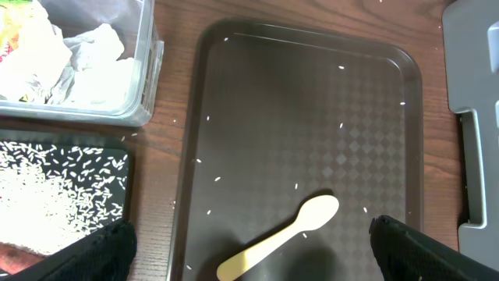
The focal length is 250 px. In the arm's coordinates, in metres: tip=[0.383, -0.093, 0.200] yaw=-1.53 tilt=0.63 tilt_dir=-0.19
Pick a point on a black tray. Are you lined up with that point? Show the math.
Black tray: pixel (306, 94)
Spot straight below the gripper: (220, 197)
Offset right in the image ≈ 0.104 m
Offset up in the image ≈ 0.130 m
Image right, in the arm's axes = (cos(yaw), sin(yaw)) = (cos(-1.53), sin(-1.53)) = (0.041, -0.999)
Image up, in the arm's axes = (-sin(yaw), cos(yaw)) = (0.999, 0.041)
Move = offset right · image right + offset up · image up = 0.104 · (0.041, -0.999) + 0.130 · (0.999, 0.041) = (0.134, -0.099) m
New position = tip + move = (0.383, -0.093) + (0.134, -0.099) = (0.517, -0.192) m
Length of the move = √(0.134² + (-0.099)²) = 0.167 m
Lined up (within 0.02 m)? 0.167 ≥ 0.02, so no
